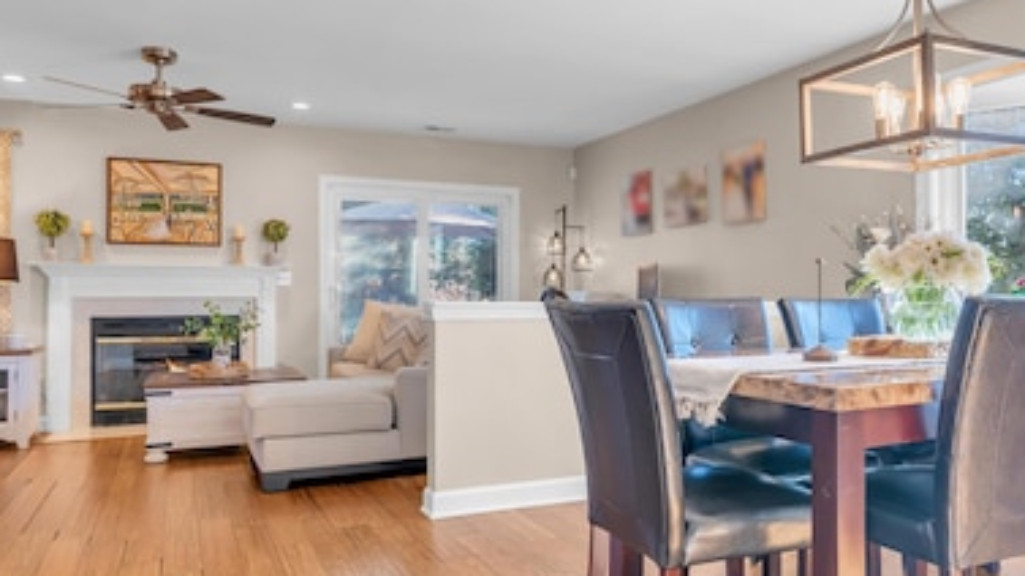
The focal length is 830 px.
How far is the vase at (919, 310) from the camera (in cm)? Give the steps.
Endpoints: (883, 296), (964, 296)
Real size ≈ 23.3 cm
Size in the image = 964 − 883 = 81 px
Depth = focal length × real size / size in the image = 830 × 23.3 / 81 = 238.8 cm
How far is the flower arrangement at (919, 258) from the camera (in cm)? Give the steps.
Endpoints: (861, 260), (990, 263)
Real size ≈ 36.0 cm
Size in the image = √((990 − 861)² + (263 − 260)²) = 129 px
Depth = focal length × real size / size in the image = 830 × 36.0 / 129 = 231.6 cm
